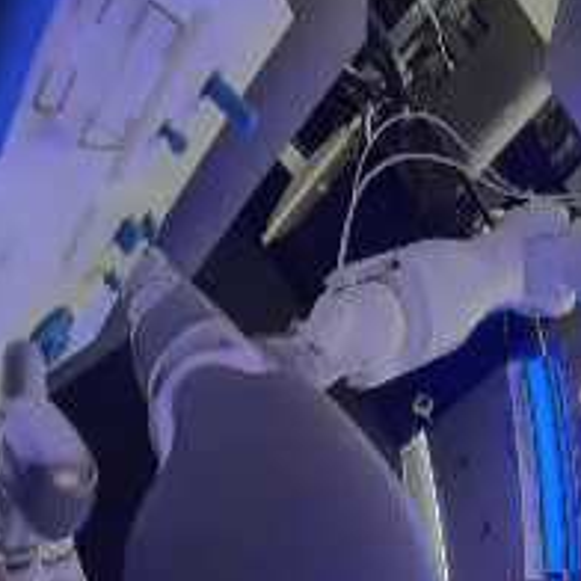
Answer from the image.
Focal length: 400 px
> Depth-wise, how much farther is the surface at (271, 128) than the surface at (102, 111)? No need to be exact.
41 centimetres.
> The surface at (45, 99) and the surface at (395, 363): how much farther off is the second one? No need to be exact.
32 centimetres.
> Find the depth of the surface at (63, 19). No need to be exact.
13 centimetres.
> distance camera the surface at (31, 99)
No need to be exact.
15 centimetres.
